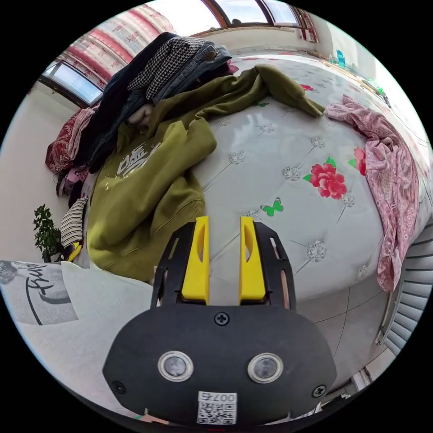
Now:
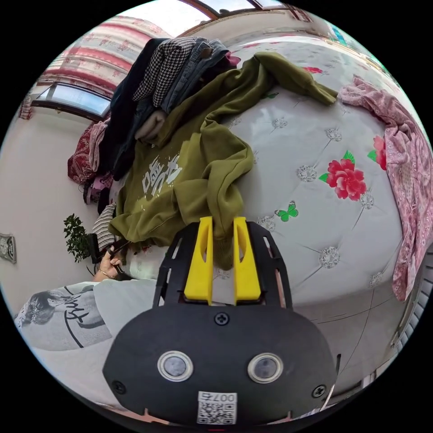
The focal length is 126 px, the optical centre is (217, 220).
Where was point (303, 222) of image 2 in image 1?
[288, 217]
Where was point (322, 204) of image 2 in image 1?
[306, 201]
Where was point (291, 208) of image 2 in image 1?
[276, 204]
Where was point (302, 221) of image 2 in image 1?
[288, 216]
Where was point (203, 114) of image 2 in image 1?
[192, 112]
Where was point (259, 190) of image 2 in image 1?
[245, 186]
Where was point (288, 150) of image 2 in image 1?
[275, 152]
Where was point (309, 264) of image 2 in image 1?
[296, 258]
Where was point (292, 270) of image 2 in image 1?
hidden
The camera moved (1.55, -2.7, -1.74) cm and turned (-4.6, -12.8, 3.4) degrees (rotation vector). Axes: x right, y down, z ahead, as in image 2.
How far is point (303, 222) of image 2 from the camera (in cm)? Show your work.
Match in image 1: (288, 217)
Lens distortion: too large to triangulate
Depth ≈ 15.8 cm
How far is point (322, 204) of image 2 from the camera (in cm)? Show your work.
Match in image 1: (306, 201)
Lens distortion: too large to triangulate
Depth ≈ 14.5 cm
